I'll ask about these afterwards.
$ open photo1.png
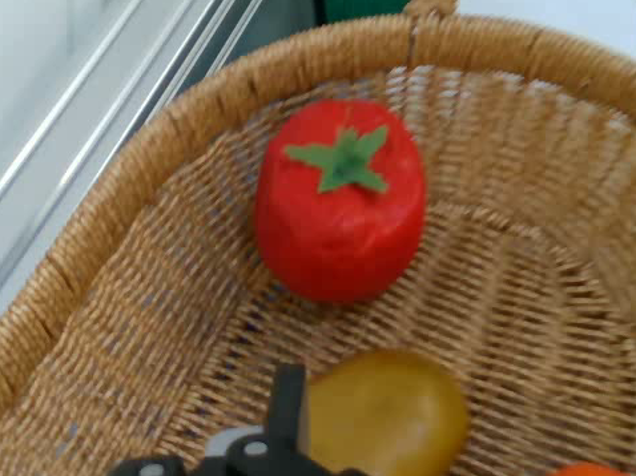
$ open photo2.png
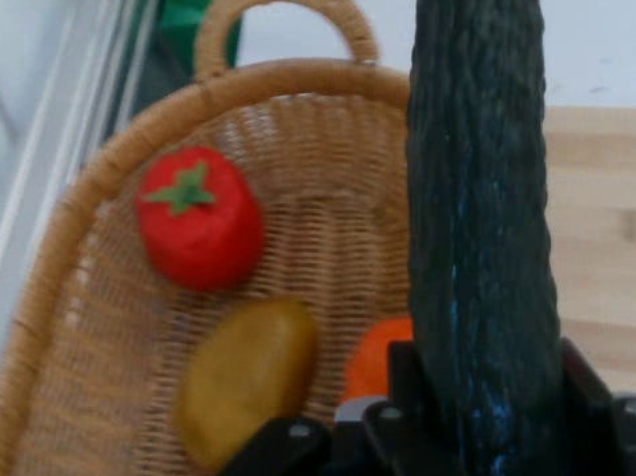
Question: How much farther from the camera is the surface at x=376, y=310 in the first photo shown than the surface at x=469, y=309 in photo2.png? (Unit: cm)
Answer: 18.3 centimetres.

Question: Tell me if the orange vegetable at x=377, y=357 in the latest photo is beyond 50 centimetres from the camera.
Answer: No.

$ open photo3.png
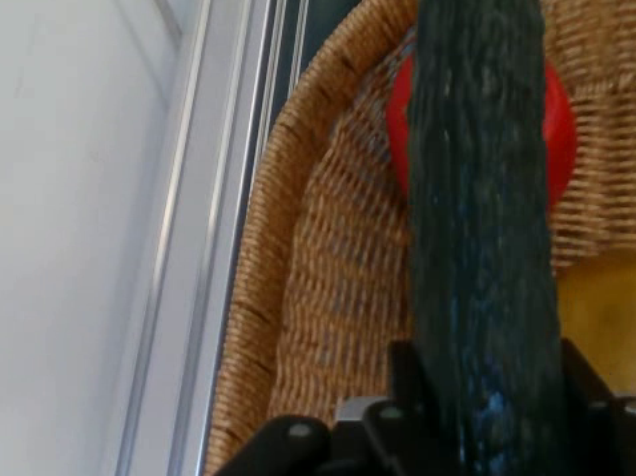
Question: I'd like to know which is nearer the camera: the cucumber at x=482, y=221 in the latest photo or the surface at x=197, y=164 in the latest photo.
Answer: The cucumber at x=482, y=221 in the latest photo.

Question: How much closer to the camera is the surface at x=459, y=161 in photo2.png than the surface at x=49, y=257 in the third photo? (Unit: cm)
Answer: 24.2 centimetres.

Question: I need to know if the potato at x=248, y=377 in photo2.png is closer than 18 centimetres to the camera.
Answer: No.

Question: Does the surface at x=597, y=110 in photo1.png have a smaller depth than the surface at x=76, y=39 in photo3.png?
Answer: Yes.

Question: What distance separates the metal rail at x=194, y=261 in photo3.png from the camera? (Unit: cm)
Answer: About 42.9 centimetres.

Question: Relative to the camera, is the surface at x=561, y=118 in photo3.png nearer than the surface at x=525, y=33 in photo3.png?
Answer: No.

